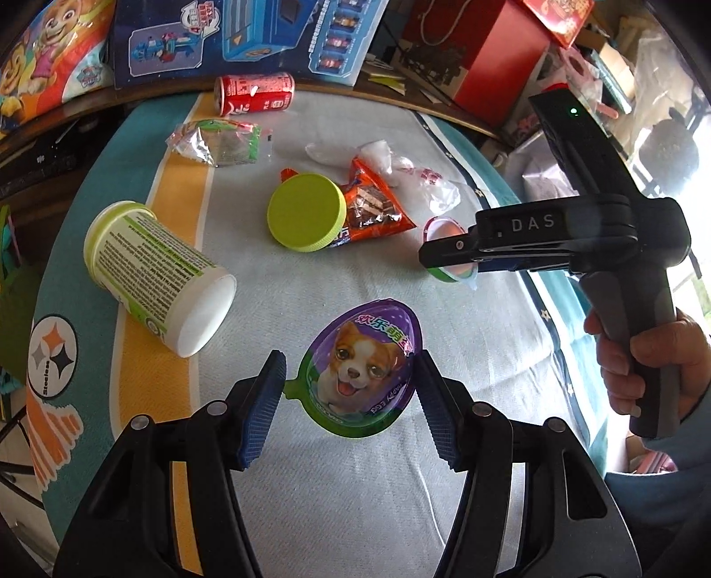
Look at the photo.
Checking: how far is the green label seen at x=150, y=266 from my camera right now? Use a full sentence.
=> The estimated depth of the green label seen at x=150, y=266 from the camera is 10.0 cm.
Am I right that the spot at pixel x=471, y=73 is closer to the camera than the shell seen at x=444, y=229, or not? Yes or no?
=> no
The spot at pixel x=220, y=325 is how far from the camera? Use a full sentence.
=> Judging by eye, the spot at pixel x=220, y=325 is 14.6 cm from the camera.
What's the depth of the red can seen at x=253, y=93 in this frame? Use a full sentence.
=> The camera sees the red can seen at x=253, y=93 at a depth of 24.4 cm.
